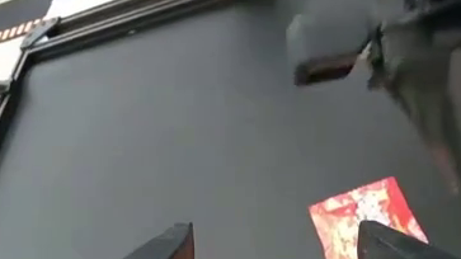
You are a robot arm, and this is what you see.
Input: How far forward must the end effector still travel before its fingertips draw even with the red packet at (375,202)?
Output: 20.6 cm
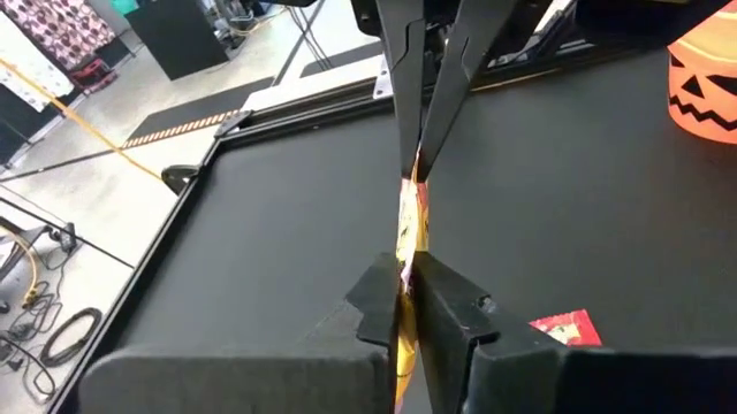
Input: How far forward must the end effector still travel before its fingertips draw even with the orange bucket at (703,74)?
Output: 21.1 cm
